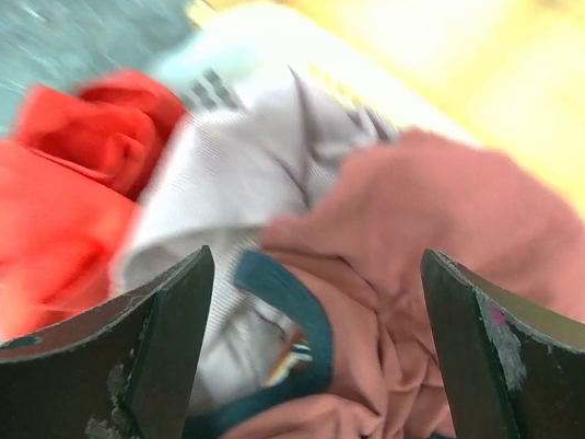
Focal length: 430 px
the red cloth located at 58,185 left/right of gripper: left
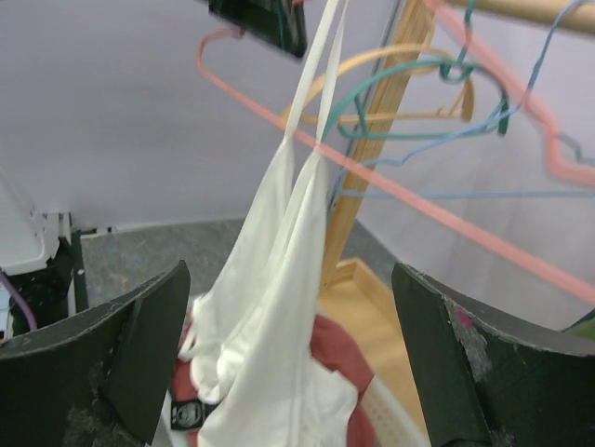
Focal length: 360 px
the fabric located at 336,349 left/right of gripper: right
